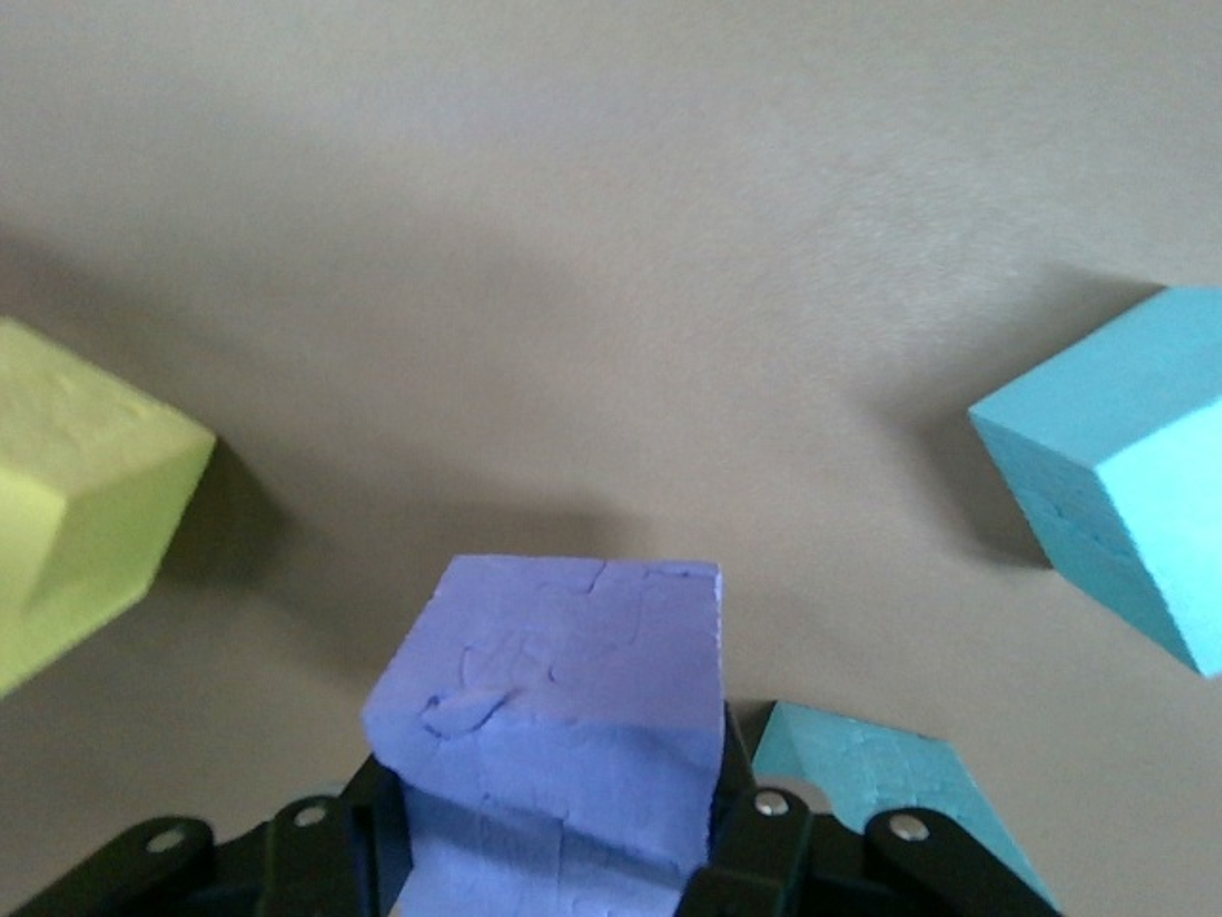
Relative to the photo, should the yellow cube located at (104,463) be pushed down or up so it arrives at the purple-blue block located at (548,688)?
Down.
So in this shot, is the purple-blue block located at (548,688) right or left of the yellow cube located at (104,463)?
Right.
Looking at the gripper camera image, is the purple-blue block located at (548,688) narrower than 3.1 cm? Return a boolean.
False
